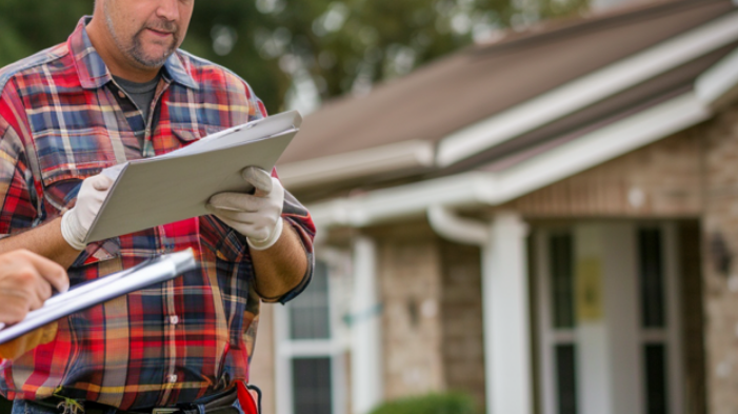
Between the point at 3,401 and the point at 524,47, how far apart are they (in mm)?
8025

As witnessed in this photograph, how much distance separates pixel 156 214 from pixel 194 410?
1.70 ft

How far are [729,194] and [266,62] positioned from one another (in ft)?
41.7

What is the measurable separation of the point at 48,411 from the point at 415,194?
7235 mm

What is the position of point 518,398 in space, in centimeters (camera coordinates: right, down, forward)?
(103, 132, 957)

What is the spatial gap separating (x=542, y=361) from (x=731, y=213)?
2.79 meters

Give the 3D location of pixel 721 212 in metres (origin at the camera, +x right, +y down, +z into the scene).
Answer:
(2.57, 0.03, 10.04)

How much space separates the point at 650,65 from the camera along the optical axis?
34.5ft

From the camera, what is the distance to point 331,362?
12.7m

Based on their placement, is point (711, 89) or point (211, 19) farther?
point (211, 19)

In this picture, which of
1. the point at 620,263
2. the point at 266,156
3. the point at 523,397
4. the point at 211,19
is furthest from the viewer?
the point at 211,19

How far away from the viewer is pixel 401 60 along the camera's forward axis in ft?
88.2

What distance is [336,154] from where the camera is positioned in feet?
38.8

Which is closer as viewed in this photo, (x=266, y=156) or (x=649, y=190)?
(x=266, y=156)

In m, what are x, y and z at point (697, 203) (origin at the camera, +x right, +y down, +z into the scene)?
(2.44, -0.03, 10.21)

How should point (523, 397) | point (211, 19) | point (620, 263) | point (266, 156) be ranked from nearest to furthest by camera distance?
point (266, 156)
point (523, 397)
point (620, 263)
point (211, 19)

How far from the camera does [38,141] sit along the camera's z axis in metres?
2.84

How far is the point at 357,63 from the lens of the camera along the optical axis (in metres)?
26.9

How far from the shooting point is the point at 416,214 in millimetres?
10297

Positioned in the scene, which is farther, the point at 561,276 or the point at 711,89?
the point at 561,276

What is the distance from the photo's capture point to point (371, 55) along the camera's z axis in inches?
1052

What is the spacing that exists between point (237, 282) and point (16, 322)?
852 millimetres

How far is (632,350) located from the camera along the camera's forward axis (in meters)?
12.1
